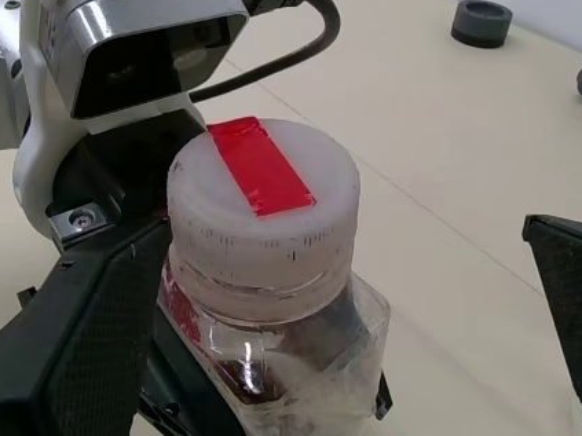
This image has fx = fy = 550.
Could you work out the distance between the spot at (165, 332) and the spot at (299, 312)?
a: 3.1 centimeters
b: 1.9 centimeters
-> a
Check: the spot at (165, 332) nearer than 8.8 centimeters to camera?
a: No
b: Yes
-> a
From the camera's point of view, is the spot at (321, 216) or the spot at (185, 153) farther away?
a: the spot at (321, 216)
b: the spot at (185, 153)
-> b
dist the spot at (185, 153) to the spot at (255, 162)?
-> 1.8 centimeters
